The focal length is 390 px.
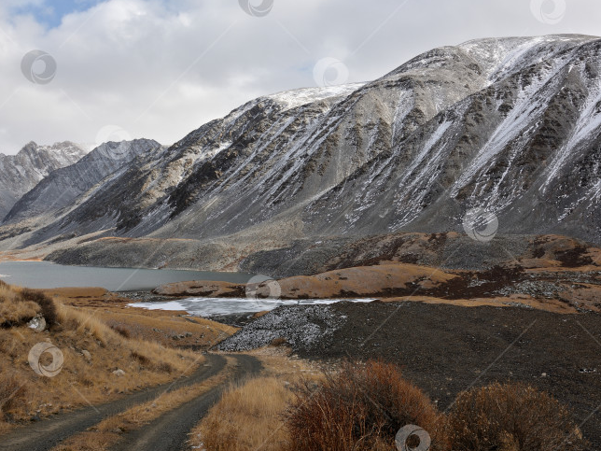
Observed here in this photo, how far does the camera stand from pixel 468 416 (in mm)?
6812

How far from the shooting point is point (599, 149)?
208 feet

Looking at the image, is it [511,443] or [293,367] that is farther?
[293,367]

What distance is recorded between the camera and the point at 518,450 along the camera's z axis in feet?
20.2

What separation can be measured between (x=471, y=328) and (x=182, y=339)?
58.6 feet

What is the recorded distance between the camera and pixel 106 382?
1206 centimetres

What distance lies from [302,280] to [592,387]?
112ft

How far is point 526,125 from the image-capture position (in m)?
77.8

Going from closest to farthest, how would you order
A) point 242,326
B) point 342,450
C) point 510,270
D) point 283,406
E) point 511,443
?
point 342,450 < point 511,443 < point 283,406 < point 242,326 < point 510,270

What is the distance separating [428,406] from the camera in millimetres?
6509

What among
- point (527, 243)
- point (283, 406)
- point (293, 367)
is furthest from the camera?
point (527, 243)

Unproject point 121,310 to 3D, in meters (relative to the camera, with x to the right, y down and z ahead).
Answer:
(-16.16, 7.74, 36.22)

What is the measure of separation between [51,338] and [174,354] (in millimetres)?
6846

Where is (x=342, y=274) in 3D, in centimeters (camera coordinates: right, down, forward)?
(496, 565, 4524)

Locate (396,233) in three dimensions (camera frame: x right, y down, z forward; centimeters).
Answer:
(1658, 149, 6723)

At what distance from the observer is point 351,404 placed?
580 cm

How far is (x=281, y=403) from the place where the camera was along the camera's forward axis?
989 centimetres

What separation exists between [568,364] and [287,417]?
1399cm

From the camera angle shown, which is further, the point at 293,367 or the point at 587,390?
the point at 293,367

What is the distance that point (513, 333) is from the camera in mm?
19732

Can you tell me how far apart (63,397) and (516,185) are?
75100mm

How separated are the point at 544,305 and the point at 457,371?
16791mm

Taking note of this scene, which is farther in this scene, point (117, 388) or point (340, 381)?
point (117, 388)
